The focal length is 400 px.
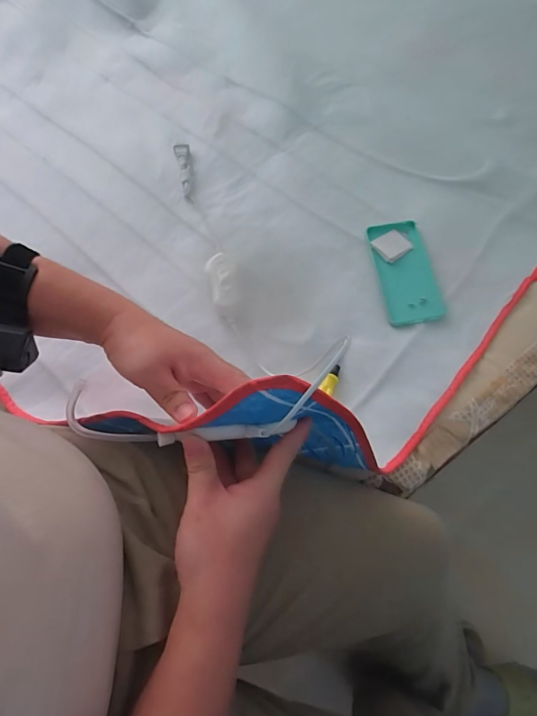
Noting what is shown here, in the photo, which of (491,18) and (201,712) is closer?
(201,712)

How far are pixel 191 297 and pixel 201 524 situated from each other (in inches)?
13.27

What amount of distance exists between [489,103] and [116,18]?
75.0cm

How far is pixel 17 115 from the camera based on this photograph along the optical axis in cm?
70.1

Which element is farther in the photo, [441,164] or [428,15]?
[428,15]

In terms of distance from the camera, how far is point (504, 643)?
2.364ft

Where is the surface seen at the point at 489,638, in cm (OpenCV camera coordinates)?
(40.1, 51.0, 72.7)

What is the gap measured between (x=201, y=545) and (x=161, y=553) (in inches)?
2.29

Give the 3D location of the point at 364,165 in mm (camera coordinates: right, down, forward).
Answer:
(150, -300, 625)

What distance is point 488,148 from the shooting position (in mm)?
631

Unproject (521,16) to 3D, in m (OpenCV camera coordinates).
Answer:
(0.467, -0.631, 0.741)

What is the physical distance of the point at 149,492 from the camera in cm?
34.0

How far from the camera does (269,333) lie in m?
0.515

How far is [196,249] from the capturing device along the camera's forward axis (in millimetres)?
583

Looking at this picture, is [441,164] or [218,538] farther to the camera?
[441,164]

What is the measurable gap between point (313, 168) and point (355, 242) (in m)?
0.150

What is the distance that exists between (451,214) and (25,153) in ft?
2.237

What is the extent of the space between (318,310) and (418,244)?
18.6 cm

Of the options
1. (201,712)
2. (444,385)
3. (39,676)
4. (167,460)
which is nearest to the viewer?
(39,676)

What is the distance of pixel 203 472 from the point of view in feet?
0.997

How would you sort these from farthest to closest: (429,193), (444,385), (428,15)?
(428,15) > (429,193) > (444,385)

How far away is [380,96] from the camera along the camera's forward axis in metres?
0.687

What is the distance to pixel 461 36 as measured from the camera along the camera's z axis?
30.52 inches
